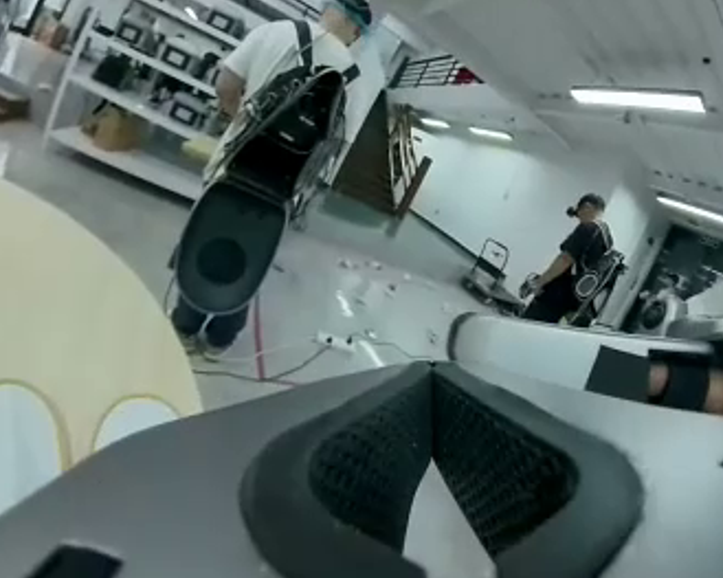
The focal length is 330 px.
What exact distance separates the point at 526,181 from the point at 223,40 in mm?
4838

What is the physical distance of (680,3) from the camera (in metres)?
0.944

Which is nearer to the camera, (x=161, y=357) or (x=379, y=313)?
(x=161, y=357)

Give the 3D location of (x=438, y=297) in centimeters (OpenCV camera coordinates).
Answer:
(85.8, 11.6, 373.5)

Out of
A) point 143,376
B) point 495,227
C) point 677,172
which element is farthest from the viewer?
point 495,227

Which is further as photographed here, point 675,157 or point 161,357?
point 675,157

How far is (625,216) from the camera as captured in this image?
379.0 cm

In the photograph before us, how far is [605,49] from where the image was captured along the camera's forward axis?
1868 mm

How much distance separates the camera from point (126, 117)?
2.405 metres

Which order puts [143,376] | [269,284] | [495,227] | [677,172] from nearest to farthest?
[143,376], [269,284], [677,172], [495,227]

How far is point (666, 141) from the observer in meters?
2.609

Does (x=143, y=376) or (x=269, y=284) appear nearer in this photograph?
(x=143, y=376)

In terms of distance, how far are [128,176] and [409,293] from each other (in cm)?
296.8

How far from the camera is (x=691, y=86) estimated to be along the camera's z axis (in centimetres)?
155.6

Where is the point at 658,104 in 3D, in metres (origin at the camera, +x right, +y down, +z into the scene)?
(2.168, -1.268, 1.568)

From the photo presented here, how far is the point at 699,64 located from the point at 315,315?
346.9 centimetres

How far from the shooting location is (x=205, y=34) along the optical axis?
2.187m

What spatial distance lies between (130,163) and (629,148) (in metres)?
5.900

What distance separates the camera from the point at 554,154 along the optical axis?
175.96 inches

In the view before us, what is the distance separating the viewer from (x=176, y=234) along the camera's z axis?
97.16 inches

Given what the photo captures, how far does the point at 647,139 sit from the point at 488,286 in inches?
114.50

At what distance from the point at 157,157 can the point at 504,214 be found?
16.498 feet

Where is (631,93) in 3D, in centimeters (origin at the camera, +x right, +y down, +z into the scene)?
(202.4, -140.3, 167.8)
